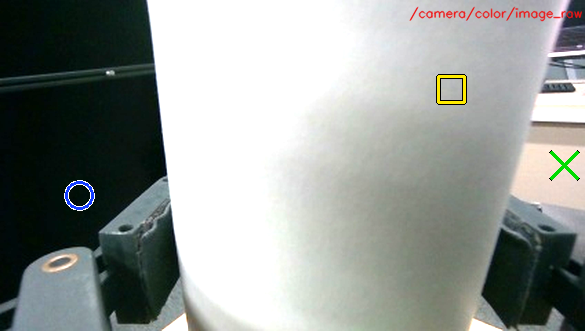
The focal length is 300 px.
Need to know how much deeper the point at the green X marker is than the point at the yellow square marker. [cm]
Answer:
112 centimeters
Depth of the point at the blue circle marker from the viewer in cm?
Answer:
109 centimeters
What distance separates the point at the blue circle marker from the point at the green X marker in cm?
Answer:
185 centimeters
